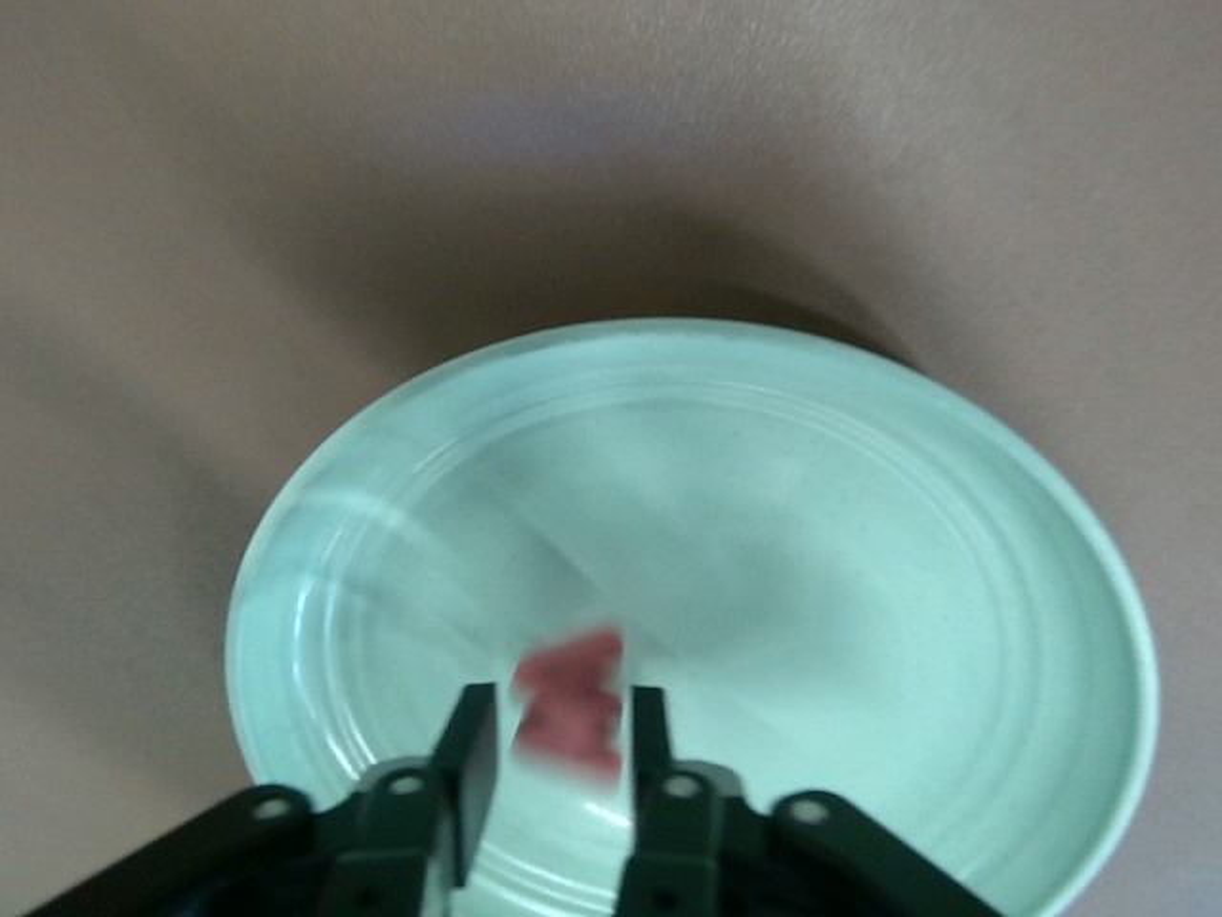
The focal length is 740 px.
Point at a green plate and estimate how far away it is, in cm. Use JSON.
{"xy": [917, 574], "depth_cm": 16.2}
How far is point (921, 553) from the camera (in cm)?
15.9
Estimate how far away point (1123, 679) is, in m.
0.146
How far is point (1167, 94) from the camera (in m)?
0.125
